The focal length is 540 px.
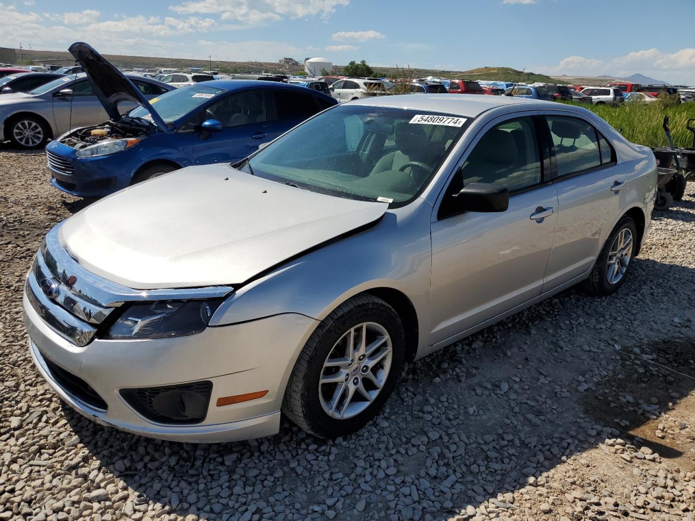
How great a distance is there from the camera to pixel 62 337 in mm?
2404

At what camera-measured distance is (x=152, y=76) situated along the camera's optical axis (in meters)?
32.1

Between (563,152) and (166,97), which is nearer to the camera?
(563,152)

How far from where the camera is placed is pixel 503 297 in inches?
138

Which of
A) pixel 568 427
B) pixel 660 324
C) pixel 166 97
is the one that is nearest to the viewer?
pixel 568 427

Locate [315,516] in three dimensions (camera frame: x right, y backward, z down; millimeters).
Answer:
(-137, -2352, 1111)

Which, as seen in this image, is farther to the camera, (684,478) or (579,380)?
(579,380)

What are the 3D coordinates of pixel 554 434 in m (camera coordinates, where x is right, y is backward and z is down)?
(1.14, -3.00, 0.96)

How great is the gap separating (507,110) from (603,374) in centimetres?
189

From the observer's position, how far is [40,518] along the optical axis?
7.45 feet

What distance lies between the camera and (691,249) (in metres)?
6.23

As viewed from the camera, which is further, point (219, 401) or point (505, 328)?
point (505, 328)

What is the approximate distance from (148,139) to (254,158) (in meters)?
2.80

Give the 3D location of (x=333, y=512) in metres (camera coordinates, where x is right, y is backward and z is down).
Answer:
(-0.06, -2.38, 1.10)

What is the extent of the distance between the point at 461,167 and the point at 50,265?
7.41 feet

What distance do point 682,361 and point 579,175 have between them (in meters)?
1.52

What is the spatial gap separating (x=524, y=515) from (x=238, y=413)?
4.45ft

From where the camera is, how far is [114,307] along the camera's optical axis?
89.8 inches

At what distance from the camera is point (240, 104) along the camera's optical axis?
683 cm

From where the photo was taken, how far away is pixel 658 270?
5.57m

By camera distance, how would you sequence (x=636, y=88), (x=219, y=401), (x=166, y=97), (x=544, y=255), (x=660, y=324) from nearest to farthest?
(x=219, y=401) → (x=544, y=255) → (x=660, y=324) → (x=166, y=97) → (x=636, y=88)

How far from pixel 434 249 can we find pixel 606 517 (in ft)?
4.88

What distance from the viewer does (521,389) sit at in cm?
343
